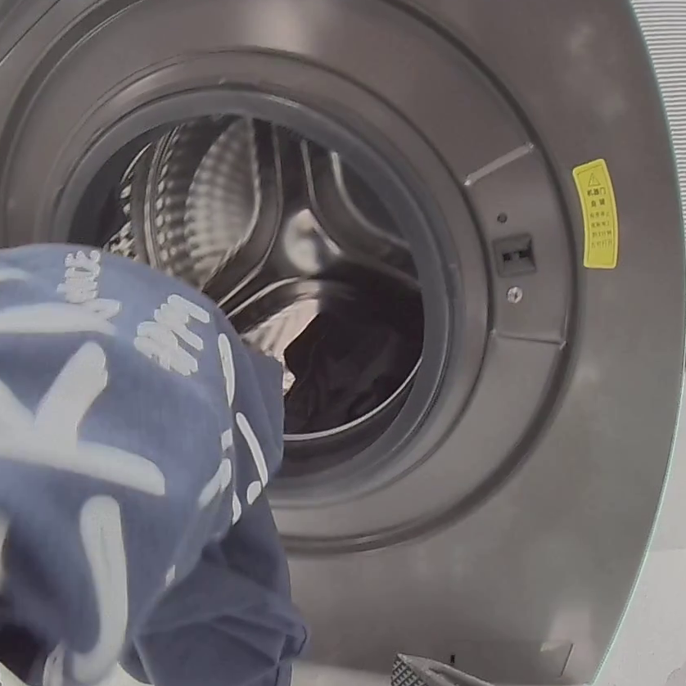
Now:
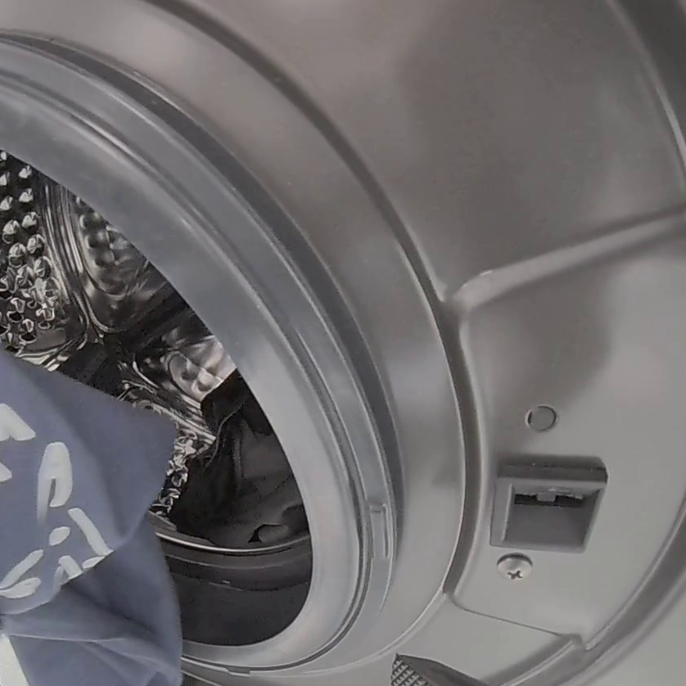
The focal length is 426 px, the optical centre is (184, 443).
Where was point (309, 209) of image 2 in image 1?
[420, 163]
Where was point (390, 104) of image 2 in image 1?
[443, 132]
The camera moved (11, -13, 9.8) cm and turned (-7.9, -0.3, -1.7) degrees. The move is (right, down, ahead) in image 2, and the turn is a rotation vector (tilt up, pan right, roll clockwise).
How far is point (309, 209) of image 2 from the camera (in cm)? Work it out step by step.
Match in image 1: (420, 163)
Lens distortion: too large to triangulate
Depth ≈ 6.1 cm
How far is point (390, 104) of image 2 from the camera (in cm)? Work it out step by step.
Match in image 1: (443, 132)
Lens distortion: too large to triangulate
Depth ≈ 4.4 cm
